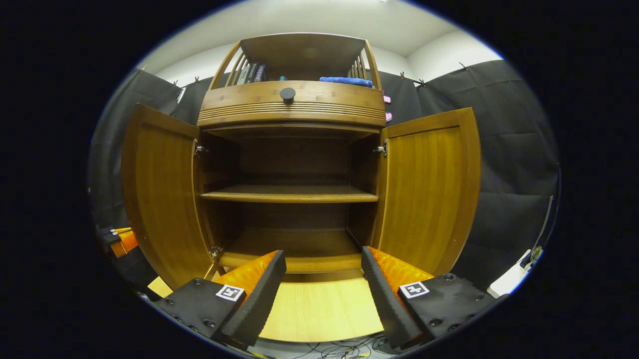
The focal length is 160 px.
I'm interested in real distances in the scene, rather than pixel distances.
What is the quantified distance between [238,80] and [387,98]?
1.041 metres

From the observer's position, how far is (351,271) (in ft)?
1.988

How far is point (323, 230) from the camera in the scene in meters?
0.868

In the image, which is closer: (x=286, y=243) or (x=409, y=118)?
(x=286, y=243)

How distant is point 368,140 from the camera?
55.3 cm

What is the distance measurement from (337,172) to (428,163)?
54.3 centimetres

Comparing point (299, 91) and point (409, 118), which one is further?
point (409, 118)

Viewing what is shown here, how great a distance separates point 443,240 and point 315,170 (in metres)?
0.663

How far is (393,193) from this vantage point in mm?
415

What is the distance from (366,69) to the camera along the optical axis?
37.46 inches

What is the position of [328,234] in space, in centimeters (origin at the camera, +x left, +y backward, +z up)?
(-4.9, -83.3, -31.5)

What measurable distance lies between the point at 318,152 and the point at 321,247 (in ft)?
1.725

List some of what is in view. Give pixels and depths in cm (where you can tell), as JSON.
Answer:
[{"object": "shelf", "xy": [289, 193]}, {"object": "shoe cabinet", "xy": [291, 150], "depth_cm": 78.4}]

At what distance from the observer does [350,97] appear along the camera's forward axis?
1.354 feet

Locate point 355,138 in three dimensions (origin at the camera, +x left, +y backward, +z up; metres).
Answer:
(-0.151, -0.634, 0.214)

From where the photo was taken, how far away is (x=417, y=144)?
0.313m

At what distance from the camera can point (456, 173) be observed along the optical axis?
21.4cm

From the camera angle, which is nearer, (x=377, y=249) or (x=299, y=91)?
(x=299, y=91)
